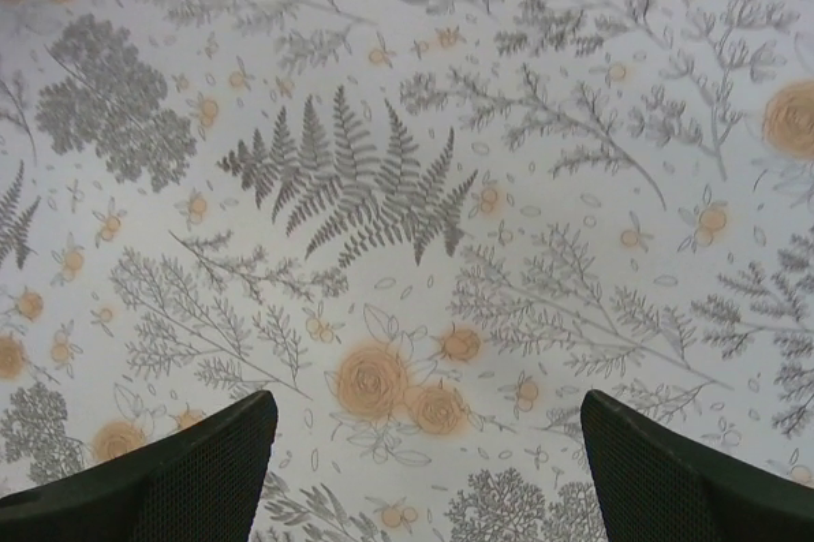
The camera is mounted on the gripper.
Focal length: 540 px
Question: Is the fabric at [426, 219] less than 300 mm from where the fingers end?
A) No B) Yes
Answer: B

